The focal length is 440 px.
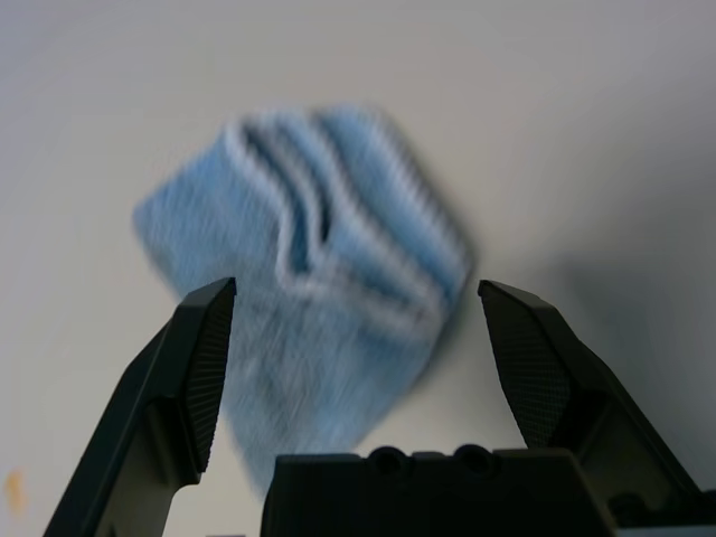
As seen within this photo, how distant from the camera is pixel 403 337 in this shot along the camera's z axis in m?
0.219

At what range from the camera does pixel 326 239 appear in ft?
0.769

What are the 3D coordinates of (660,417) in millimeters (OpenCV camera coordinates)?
(132, 64, 186)

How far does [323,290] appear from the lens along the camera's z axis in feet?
0.750

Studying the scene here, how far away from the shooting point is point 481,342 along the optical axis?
22.0cm

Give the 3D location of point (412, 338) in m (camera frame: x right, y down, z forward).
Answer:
(0.030, 0.035, 0.218)

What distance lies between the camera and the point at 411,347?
0.219 m

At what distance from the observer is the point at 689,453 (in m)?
0.181

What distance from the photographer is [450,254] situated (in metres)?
0.217

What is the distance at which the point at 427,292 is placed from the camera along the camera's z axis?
217 mm

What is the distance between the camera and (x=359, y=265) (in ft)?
0.746
